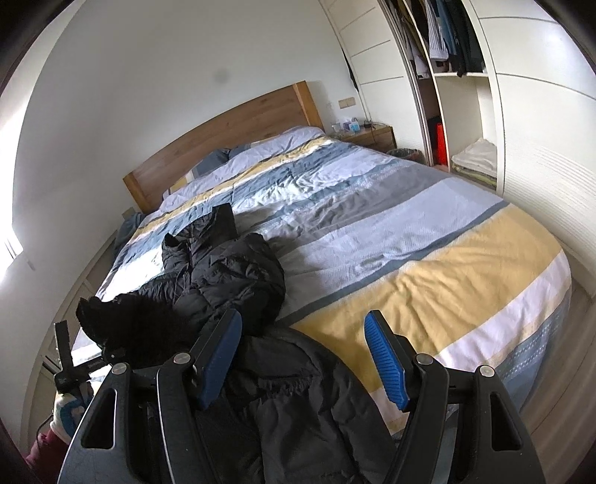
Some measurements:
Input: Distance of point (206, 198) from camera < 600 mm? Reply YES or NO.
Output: NO
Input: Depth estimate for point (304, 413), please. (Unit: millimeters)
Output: 220
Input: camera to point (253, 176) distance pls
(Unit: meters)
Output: 1.268
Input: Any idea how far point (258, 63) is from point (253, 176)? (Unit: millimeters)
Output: 1149
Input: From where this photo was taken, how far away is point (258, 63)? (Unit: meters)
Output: 1.402
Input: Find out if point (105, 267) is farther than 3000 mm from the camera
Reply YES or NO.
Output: NO
